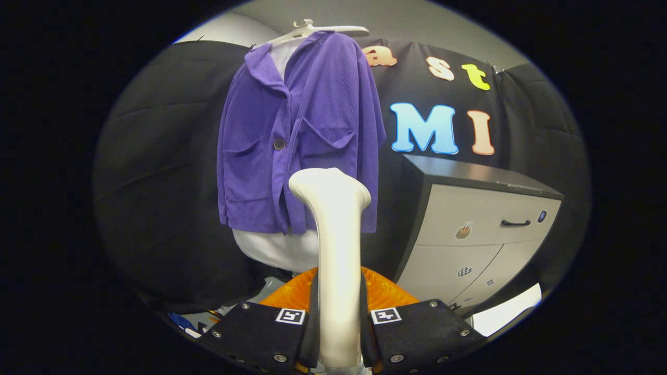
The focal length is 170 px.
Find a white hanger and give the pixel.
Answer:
(310,29)

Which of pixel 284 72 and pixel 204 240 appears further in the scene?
pixel 204 240

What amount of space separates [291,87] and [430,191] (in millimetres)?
344

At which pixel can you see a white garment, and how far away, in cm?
(276,250), 36.8 cm

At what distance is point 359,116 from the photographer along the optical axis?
0.941 ft

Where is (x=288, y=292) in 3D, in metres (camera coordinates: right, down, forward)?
(-0.033, 0.075, 0.092)

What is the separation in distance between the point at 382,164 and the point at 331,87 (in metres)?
0.620

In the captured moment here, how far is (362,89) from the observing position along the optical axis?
26.6 centimetres

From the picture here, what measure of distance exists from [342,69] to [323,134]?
16.8 centimetres

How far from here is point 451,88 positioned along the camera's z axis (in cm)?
61.7

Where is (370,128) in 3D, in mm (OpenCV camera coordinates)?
(56, -137, 288)

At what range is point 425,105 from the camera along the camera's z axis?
0.700m

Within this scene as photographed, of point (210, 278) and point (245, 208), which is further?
point (210, 278)

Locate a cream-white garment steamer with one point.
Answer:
[336, 250]

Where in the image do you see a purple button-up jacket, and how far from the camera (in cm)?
(297, 140), 27.4 cm

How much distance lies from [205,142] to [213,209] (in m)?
0.417

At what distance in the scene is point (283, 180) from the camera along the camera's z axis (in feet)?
0.925

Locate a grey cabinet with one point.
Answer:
(480,229)

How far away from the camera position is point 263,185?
1.095 feet

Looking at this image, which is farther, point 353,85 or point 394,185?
point 394,185

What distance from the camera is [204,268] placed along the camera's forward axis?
654mm

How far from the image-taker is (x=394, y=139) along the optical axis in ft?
2.592
